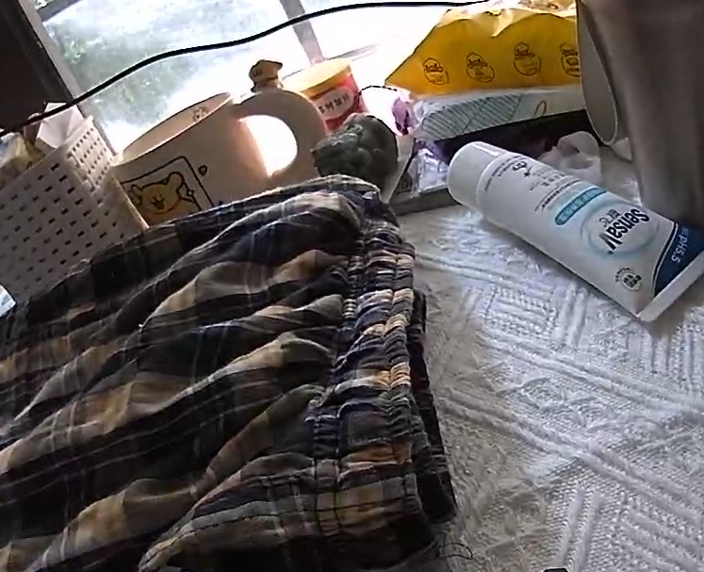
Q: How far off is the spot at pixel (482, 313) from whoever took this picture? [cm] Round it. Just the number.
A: 22
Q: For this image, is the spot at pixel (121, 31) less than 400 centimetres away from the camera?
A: Yep
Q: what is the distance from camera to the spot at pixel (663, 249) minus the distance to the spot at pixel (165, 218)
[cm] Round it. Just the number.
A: -17
